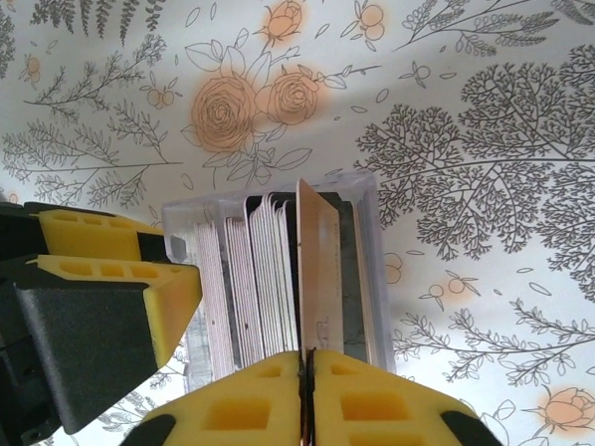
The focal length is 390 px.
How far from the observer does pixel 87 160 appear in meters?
0.250

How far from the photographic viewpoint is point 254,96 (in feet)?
0.669

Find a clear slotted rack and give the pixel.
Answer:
[373, 271]

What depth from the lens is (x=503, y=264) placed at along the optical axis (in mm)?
167

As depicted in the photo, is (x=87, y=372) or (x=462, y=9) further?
(x=462, y=9)

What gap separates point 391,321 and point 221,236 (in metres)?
0.091

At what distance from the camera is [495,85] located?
0.163 m

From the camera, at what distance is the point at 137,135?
233 millimetres

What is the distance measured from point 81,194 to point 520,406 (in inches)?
10.75

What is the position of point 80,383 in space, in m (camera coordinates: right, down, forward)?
(-0.073, 0.054, 0.131)

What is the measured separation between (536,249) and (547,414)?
0.072m

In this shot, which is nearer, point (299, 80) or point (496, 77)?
point (496, 77)

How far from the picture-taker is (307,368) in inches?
3.15

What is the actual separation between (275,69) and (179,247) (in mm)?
102

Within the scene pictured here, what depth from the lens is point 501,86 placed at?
0.162 m

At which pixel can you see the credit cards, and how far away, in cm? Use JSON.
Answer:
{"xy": [259, 281], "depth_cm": 13.6}

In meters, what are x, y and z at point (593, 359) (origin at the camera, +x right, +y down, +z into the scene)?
(0.122, 0.056, 0.157)

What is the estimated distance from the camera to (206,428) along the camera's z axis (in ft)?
0.200

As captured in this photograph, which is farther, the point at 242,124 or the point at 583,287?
the point at 242,124
